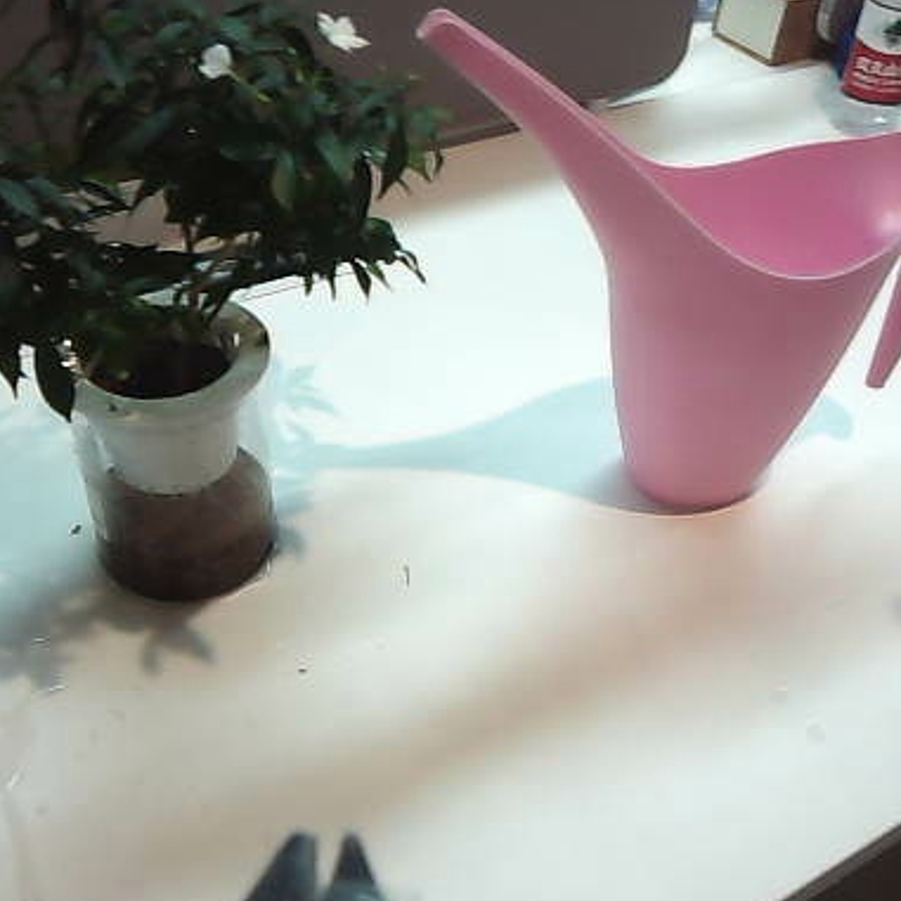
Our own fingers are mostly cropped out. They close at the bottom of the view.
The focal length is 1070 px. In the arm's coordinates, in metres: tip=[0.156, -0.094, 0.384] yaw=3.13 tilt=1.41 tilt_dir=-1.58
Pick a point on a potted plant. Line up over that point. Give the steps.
Potted plant: pixel (206, 114)
Where the gripper would land: below the picture
Error right in the picture ≈ -0.079 m
Error up in the picture ≈ 0.340 m
Picture right, in the arm's axes = (cos(yaw), sin(yaw)) = (cos(3.13), sin(3.13)) = (-1.000, 0.012)
Picture up, in the arm's axes = (-sin(yaw), cos(yaw)) = (-0.012, -1.000)
Move = error right × picture right + error up × picture up = -0.079 × (-1.000, 0.012) + 0.340 × (-0.012, -1.000) = (0.075, -0.341) m
Goal = tip + move = (0.156, -0.094) + (0.075, -0.341) = (0.231, -0.435) m
Length of the move = √(0.075² + (-0.341)²) = 0.349 m
Already lined up (within 0.02 m)? 0.349 ≥ 0.02, so no
